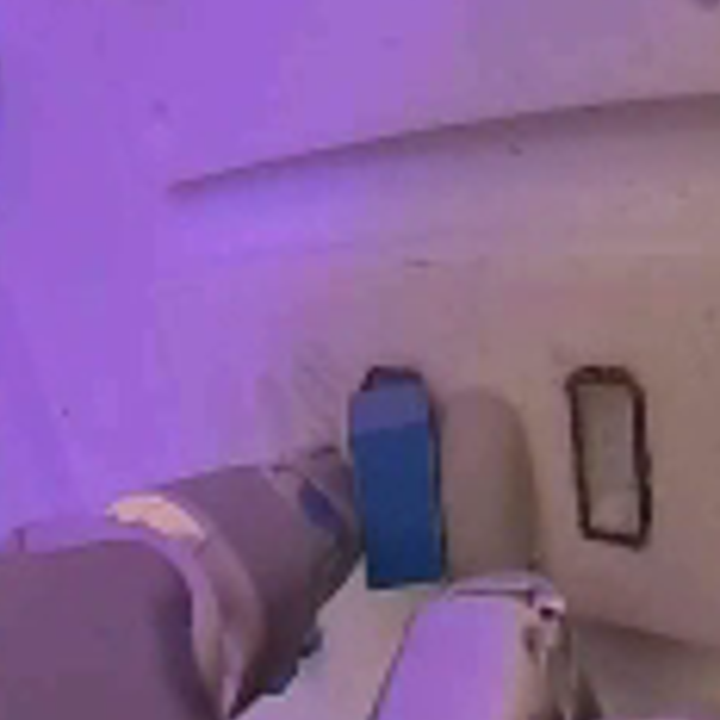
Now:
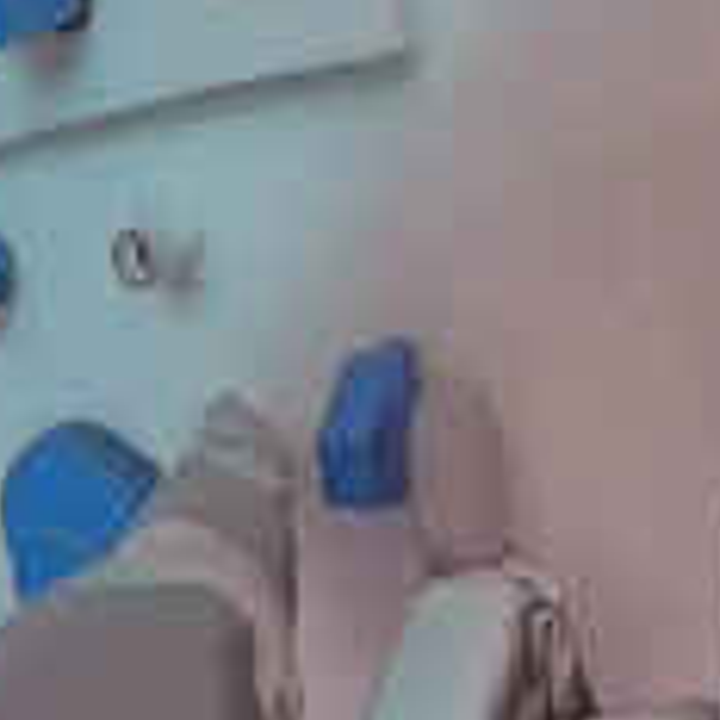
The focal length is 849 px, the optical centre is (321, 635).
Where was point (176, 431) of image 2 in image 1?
out of view
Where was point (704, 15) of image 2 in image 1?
out of view
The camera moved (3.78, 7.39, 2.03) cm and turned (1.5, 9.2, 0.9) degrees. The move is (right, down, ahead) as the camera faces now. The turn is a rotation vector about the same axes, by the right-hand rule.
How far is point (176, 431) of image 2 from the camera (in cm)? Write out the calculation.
Match in image 1: out of view, so can't triangulate
Depth ≈ 18.5 cm
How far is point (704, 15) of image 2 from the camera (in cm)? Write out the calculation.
Match in image 1: out of view, so can't triangulate
Depth ≈ 10.3 cm
